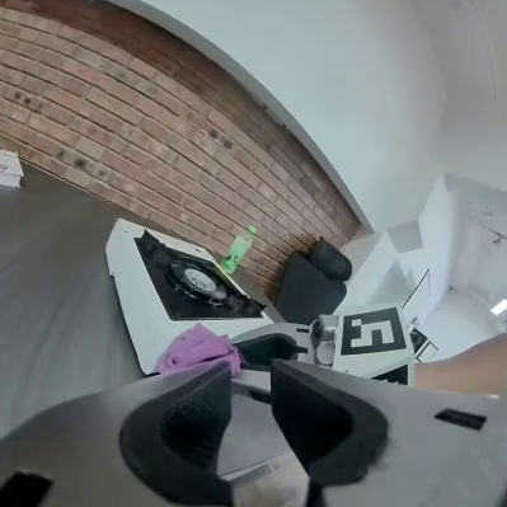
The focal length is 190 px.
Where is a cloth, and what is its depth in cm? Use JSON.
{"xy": [196, 348], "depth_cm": 17.9}
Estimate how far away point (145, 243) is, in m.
0.338
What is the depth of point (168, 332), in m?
0.196
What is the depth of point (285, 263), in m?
1.156
